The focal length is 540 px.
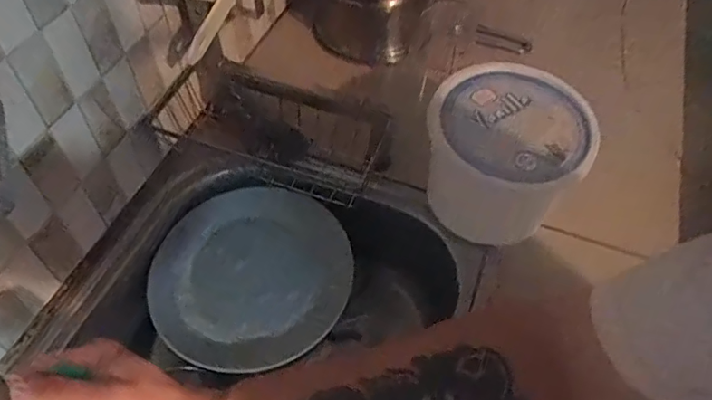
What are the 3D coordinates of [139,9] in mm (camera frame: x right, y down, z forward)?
(-218, -193, 549)

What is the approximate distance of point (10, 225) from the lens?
1.527 feet

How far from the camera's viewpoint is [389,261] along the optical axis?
2.253ft

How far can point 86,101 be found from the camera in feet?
1.659

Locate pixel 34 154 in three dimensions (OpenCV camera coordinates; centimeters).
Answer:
(-27.7, -3.9, 46.8)

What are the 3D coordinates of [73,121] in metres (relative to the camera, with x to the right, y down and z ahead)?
(-0.260, -0.072, 0.502)

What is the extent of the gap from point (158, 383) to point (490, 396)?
7.55 inches

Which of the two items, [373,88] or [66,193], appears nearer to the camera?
[66,193]

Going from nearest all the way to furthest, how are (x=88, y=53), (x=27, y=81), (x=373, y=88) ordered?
(x=27, y=81) < (x=88, y=53) < (x=373, y=88)

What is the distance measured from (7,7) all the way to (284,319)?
0.382 m

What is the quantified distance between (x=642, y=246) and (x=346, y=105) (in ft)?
1.660

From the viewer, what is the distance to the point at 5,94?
1.398 ft

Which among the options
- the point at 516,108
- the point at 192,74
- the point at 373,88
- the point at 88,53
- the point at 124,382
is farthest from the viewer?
the point at 373,88

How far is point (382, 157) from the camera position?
66.2 centimetres

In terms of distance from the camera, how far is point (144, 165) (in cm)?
62.1

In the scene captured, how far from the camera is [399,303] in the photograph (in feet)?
2.308

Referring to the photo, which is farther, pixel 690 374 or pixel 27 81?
pixel 27 81

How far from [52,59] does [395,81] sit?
0.442 metres

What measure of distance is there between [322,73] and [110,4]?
13.49 inches

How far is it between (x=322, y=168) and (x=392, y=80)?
0.192 m

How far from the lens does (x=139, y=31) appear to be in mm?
554

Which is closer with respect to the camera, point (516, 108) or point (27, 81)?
point (27, 81)

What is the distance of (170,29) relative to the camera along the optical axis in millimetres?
600
